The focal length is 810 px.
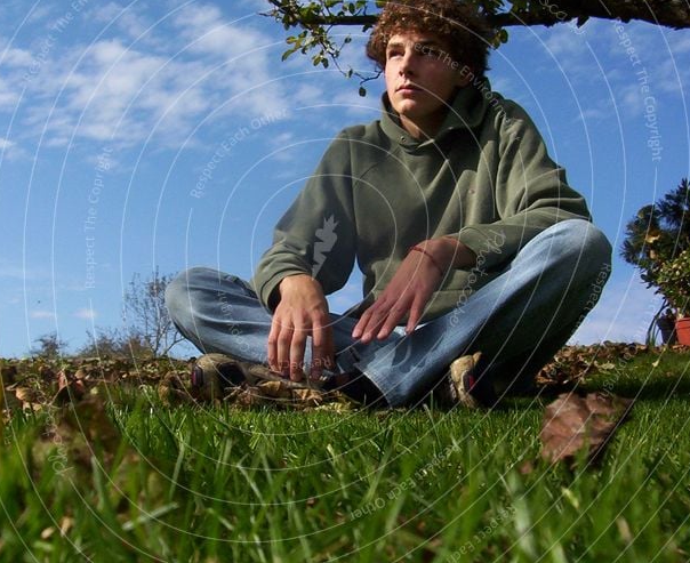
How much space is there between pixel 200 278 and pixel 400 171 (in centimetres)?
94

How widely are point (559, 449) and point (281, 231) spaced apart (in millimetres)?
1477

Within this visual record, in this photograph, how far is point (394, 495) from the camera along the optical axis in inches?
38.4

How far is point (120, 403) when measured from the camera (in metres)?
2.04

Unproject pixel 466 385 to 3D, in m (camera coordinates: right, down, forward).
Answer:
(0.40, 0.34, 2.67)

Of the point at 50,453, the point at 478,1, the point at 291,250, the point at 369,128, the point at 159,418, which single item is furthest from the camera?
the point at 478,1

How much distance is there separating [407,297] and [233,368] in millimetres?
930

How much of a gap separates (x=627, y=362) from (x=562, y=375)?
15.1 inches

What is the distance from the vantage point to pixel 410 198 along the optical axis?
279cm

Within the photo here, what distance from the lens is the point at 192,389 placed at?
2880 millimetres

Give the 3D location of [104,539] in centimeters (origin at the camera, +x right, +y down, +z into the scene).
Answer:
(-24, 25, 79)

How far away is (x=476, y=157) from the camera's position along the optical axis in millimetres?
2874

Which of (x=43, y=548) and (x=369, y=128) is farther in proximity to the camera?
(x=369, y=128)

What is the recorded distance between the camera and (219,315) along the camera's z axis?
315 centimetres

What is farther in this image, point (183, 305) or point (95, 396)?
point (183, 305)

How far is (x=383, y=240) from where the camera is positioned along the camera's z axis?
104 inches

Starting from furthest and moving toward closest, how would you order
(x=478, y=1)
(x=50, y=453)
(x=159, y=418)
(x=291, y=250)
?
1. (x=478, y=1)
2. (x=291, y=250)
3. (x=159, y=418)
4. (x=50, y=453)

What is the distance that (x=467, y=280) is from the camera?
2.88 m

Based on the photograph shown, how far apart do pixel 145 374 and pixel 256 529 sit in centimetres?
221

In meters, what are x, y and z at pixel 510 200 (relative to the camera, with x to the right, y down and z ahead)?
(0.55, -0.27, 2.72)

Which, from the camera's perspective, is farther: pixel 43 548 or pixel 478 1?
pixel 478 1

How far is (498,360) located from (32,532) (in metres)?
2.33

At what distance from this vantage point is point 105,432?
1.02 metres
